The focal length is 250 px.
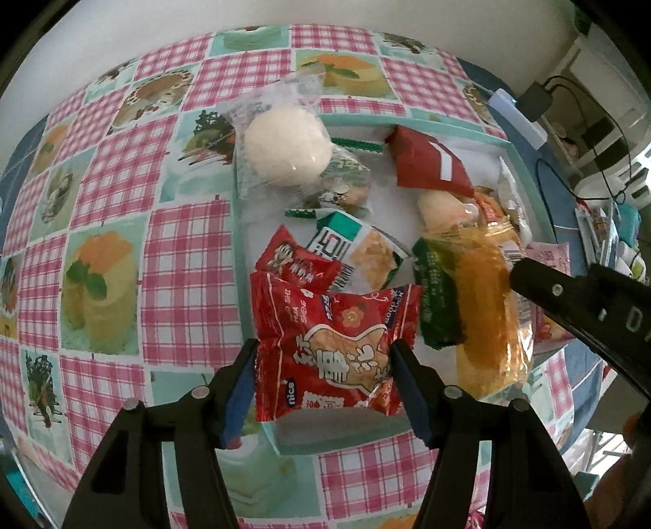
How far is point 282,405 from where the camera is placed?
99 millimetres

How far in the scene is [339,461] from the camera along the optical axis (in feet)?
0.447

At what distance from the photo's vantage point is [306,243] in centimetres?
17.0

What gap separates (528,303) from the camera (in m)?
0.104

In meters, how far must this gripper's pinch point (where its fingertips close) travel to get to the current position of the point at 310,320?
0.035

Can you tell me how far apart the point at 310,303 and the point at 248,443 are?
116mm

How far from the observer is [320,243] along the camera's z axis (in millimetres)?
140

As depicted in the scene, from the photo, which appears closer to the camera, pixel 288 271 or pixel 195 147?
pixel 288 271

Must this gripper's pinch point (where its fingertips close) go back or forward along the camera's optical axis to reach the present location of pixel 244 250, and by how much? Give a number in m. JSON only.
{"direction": "forward", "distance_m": 0.033}

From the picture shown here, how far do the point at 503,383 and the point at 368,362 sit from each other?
0.279 feet

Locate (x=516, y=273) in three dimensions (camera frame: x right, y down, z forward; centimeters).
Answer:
(9.8, -0.3, 10.0)

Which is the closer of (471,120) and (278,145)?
(278,145)

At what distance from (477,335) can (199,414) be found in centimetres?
13.5

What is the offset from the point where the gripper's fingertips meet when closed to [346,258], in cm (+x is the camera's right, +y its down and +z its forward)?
(1.3, -4.7, 1.1)

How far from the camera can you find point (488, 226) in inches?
5.04

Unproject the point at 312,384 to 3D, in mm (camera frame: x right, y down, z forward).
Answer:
(-5, 43, 97)

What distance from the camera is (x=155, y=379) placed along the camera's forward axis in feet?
0.458

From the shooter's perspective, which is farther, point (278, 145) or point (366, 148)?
point (366, 148)

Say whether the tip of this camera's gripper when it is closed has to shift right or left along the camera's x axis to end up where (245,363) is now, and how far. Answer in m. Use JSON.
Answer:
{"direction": "left", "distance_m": 0.030}

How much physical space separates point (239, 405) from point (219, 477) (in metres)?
0.033

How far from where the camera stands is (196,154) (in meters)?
0.181

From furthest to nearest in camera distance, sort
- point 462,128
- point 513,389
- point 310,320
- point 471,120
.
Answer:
point 471,120, point 462,128, point 513,389, point 310,320

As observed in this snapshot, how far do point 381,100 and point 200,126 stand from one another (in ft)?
0.630

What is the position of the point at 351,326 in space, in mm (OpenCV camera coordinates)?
(12, 20, 106)

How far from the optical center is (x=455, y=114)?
232 millimetres

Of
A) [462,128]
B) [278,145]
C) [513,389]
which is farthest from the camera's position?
[462,128]

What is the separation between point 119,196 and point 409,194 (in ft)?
0.866
